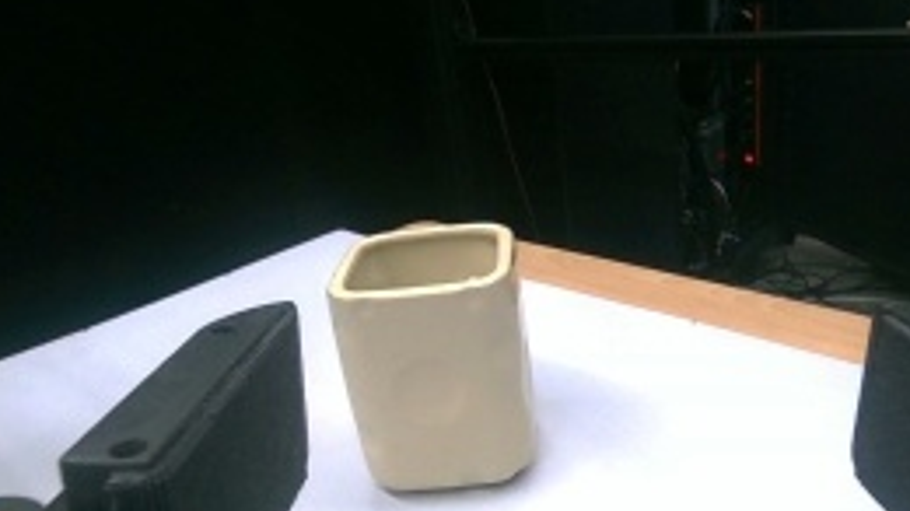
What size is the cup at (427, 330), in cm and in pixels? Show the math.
Physical size ≈ 12.9 cm
Endpoints: (416, 227), (445, 488)
Apparent size = √((445 - 416)² + (488 - 227)²) = 263 px
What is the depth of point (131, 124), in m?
1.16
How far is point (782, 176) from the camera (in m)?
2.19
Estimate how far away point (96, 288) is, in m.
1.15
